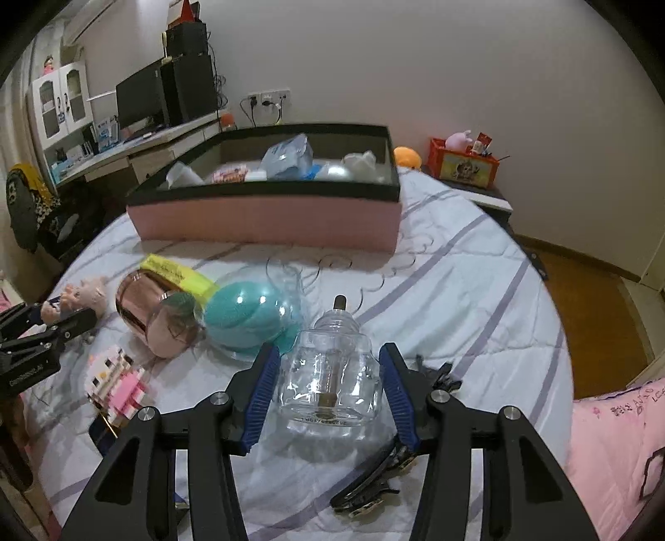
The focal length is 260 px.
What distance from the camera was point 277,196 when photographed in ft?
0.600

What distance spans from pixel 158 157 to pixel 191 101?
13.65 inches

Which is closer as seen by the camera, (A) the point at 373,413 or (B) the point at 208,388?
(A) the point at 373,413

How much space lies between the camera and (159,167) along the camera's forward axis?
2.889ft

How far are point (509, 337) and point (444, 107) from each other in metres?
1.312

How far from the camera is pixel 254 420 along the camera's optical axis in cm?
7.2

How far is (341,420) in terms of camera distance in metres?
0.097

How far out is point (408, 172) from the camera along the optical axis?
320 mm

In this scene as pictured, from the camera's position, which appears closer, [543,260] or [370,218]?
[370,218]

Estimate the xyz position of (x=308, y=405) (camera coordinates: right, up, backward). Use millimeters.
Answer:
(-8, -48, -95)

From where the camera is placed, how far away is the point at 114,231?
0.260m

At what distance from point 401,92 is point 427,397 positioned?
1356mm

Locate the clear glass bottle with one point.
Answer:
(331, 375)

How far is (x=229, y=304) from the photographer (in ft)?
0.451

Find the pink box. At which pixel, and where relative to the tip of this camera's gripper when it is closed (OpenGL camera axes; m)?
[266, 219], offset (-0.050, 0.090, -0.070)

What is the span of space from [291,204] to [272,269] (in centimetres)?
5.1

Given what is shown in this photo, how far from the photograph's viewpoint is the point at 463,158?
94.0 cm

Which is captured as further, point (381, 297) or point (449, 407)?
point (381, 297)

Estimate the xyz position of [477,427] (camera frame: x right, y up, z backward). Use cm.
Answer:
(4.6, -4.4, -6.1)
